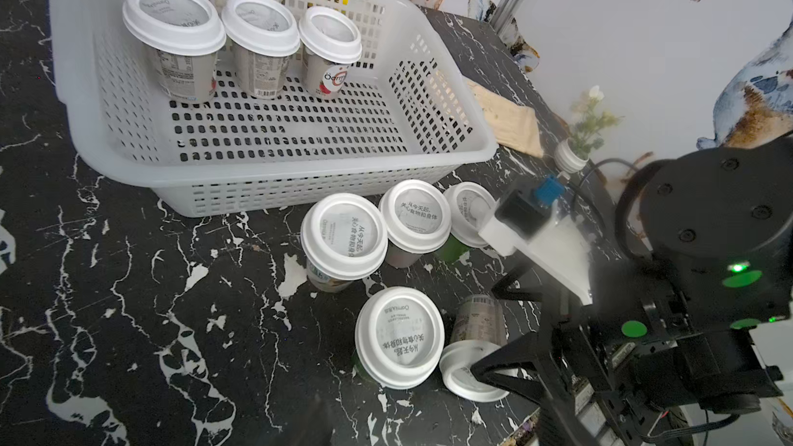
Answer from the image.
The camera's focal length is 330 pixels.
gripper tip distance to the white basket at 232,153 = 34 cm
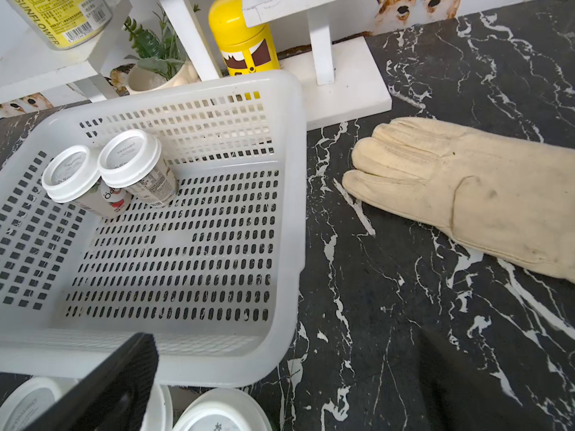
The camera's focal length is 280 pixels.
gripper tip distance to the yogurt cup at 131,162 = 27 cm
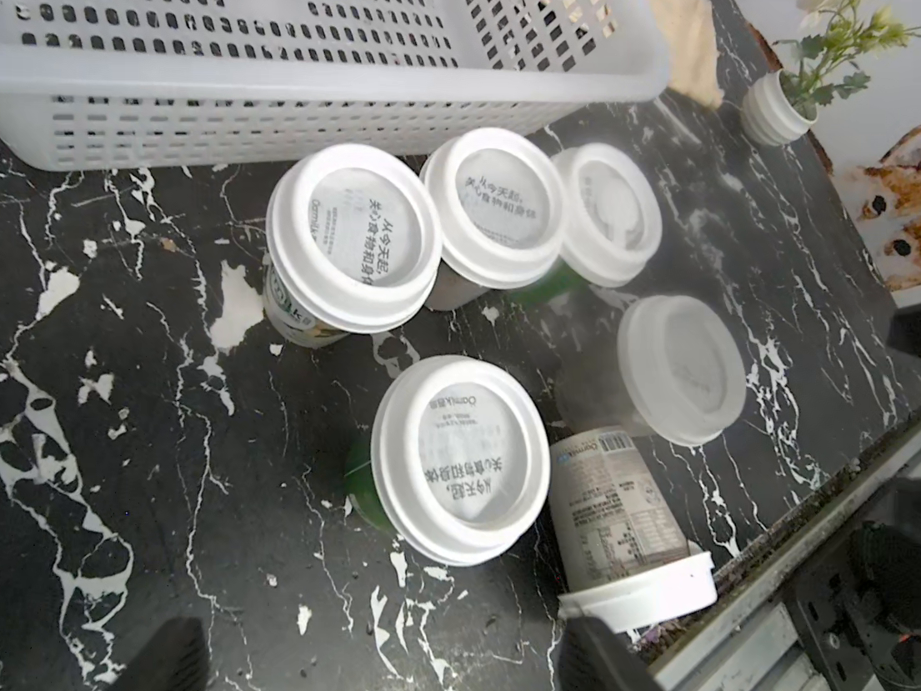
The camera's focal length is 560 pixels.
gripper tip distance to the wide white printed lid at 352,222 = 16 cm
